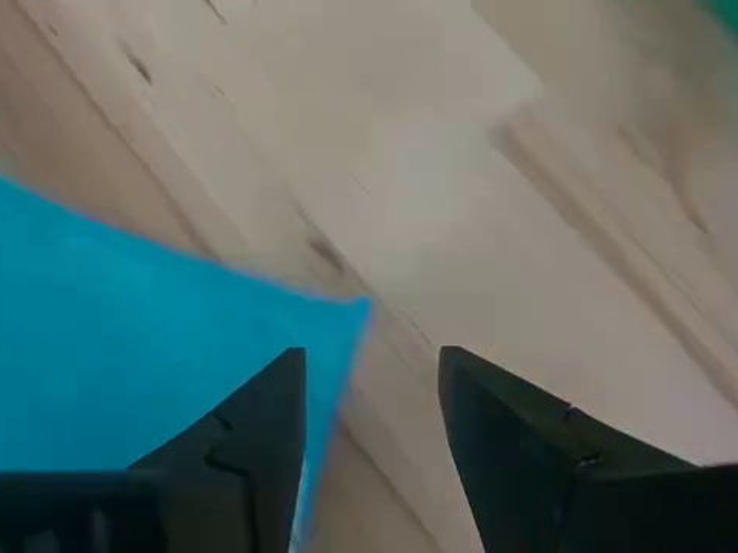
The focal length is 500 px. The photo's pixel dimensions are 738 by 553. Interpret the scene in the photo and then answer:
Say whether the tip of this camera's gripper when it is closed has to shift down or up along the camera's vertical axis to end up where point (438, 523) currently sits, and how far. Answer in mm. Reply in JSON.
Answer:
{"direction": "down", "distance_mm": 41}

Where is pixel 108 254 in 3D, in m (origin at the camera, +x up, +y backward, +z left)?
(0.006, -0.129, 0.071)

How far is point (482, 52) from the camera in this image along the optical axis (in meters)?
0.138

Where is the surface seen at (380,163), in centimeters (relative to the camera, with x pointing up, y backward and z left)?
(3.0, -13.4, -0.3)

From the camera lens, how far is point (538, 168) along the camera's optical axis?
134 mm

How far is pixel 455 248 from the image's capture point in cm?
13.2

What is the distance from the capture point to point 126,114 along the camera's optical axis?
134 millimetres

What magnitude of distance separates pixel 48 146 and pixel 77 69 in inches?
0.94

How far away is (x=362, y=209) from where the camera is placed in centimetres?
13.2

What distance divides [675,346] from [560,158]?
55mm

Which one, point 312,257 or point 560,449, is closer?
point 560,449

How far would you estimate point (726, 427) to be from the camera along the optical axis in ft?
0.419

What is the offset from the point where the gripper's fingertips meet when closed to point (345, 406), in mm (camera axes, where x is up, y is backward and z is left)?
(-14, -17, 6)

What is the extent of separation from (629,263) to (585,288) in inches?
0.51

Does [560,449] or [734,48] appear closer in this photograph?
[560,449]

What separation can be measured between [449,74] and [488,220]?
41mm

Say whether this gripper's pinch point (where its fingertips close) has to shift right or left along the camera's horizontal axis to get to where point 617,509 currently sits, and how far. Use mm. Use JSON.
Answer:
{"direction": "right", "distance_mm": 25}

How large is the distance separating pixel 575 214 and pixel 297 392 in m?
0.088

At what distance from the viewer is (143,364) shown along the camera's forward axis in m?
0.126

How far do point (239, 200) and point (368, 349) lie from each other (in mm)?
52

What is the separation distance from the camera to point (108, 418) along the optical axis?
0.123m

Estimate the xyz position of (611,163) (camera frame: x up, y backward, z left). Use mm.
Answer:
(29, -135, -62)

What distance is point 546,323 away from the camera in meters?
0.130

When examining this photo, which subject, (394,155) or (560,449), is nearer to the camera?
(560,449)

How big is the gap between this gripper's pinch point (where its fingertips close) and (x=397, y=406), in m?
0.023
